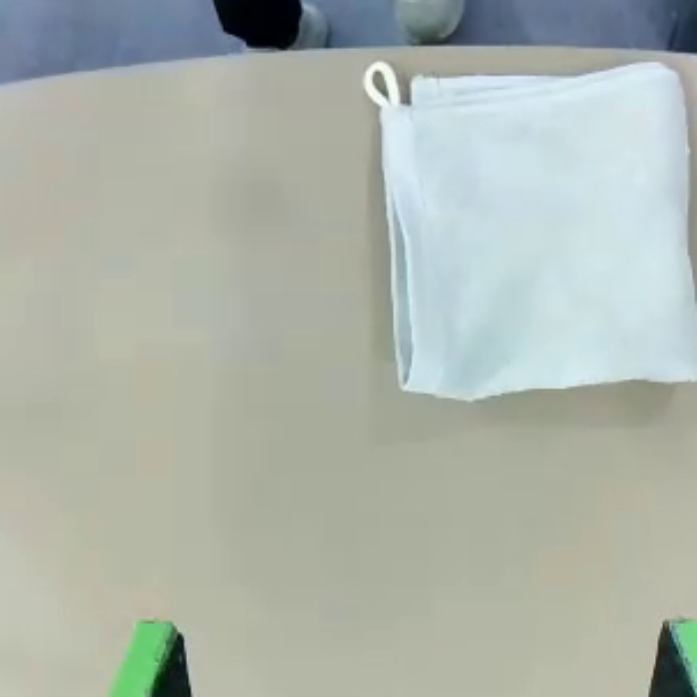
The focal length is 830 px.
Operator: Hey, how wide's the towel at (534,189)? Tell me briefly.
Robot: It measures about 16.6 cm.
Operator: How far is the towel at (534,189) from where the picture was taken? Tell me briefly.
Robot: 44.6 cm.
